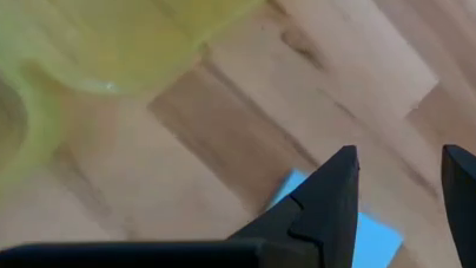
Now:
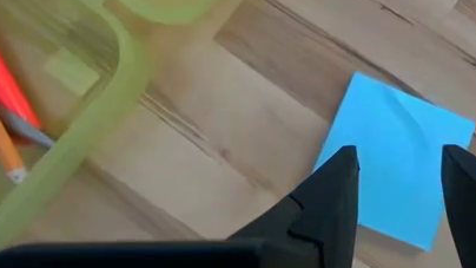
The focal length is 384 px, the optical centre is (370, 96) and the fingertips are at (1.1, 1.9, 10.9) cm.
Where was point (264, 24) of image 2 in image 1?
[207, 98]
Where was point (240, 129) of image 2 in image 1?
[154, 204]
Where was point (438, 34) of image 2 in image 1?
[386, 143]
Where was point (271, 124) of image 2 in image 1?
[193, 204]
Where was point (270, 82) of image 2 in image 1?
[199, 161]
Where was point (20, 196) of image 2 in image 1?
out of view
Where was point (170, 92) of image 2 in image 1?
[82, 160]
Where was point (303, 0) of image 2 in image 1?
[256, 82]
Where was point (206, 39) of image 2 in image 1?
[140, 109]
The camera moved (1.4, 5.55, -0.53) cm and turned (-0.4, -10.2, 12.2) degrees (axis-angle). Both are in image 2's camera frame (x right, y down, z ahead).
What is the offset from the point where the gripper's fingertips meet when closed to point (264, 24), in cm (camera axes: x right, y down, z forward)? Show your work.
Same point in image 1: (207, 98)
Lens distortion: small
Without the rotation = (207, 98) rotated by (0.4, 10.2, -12.2) degrees = (286, 121)
Shift in y = 121 − 24 = 97 px
Pixels from centre = 121 − 96 = 25 px
Depth = (focal length × move down − pixels from centre × move ahead) / shift = (384 × 5.55 − 25 × (-0.53)) / 97 = (2131.2 − (-13.25)) / 97 = 2144.45 / 97 = 22.1 cm
Right of the camera = (x − centre x) × depth / focal length = (264 − 370) × 22.1 / 384 = -6.1 cm
Down from the camera = (y − centre y) × depth / focal length = (24 − 96) × 22.1 / 384 = -4.1 cm
From the fingertips = (right, down, depth) − fingertips = (-6.1, -4.1, 22.1) − (1.1, 1.9, 10.9) = (-7.2, -6.0, 11.2) cm
Is that point where the fingertips would close? no
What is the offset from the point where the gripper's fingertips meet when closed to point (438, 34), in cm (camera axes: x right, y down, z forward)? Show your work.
Same point in image 1: (386, 143)
Lens distortion: small
Without the rotation = (386, 143) rotated by (0.4, 10.2, -12.2) degrees = (465, 130)
Shift in y = 130 − 34 = 96 px
Pixels from centre = 130 − 96 = 34 px
Depth = (focal length × move down − pixels from centre × move ahead) / shift = (384 × 5.55 − 34 × (-0.53)) / 96 = (2131.2 − (-18.02)) / 96 = 2149.22 / 96 = 22.4 cm
Right of the camera = (x − centre x) × depth / focal length = (438 − 370) × 22.4 / 384 = 4.0 cm
Down from the camera = (y − centre y) × depth / focal length = (34 − 96) × 22.4 / 384 = -3.6 cm
From the fingertips = (right, down, depth) − fingertips = (4.0, -3.6, 22.4) − (1.1, 1.9, 10.9) = (2.9, -5.5, 11.5) cm
Is that point where the fingertips would close? no
